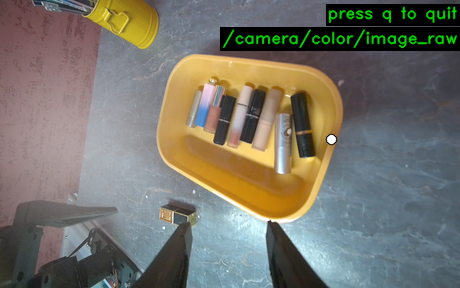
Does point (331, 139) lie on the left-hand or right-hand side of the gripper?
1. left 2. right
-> 2.
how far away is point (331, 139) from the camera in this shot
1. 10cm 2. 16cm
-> 2.
